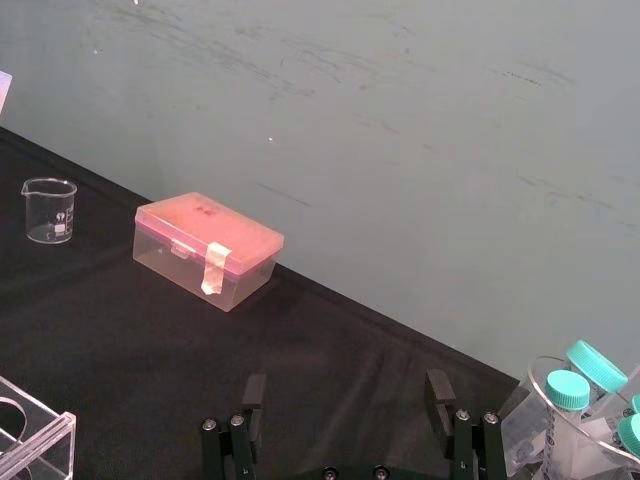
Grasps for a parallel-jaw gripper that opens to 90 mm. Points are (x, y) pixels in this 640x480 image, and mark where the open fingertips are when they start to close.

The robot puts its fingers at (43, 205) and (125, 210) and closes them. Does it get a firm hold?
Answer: No

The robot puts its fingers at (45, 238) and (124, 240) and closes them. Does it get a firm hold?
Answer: No

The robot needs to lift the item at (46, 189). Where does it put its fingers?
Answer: [[6, 214], [87, 218]]

